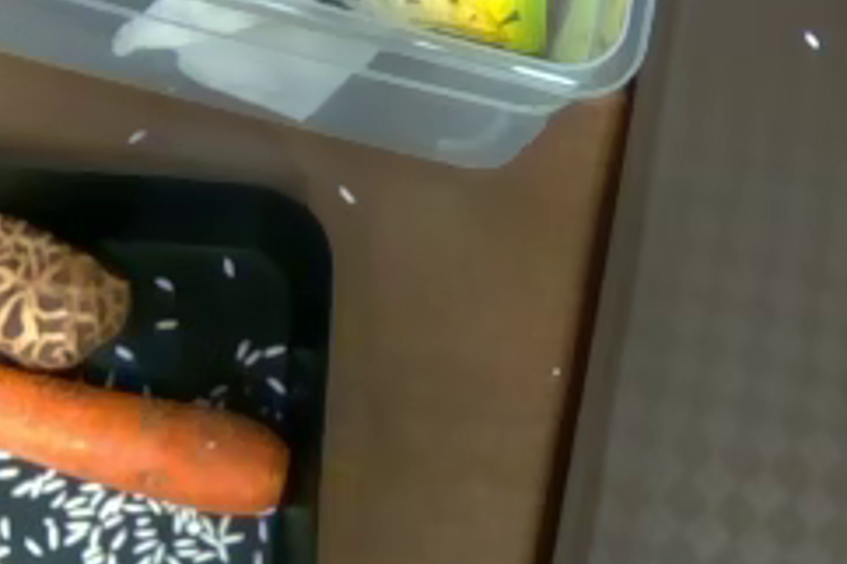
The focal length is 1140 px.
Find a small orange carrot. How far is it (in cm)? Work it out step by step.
Position in the image: (190, 457)
Opposite edges: (44, 464), (65, 379)
Size in pixels = √((65 - 44)² + (464 - 379)²) = 88 px
Real size ≈ 2.5 cm
Distance from the camera = focal length · real size / size in pixels = 1140 · 2.5 / 88 = 32.4 cm
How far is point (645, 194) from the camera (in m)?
0.40
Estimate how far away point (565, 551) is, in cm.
35.7
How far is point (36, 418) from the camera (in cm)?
32.7
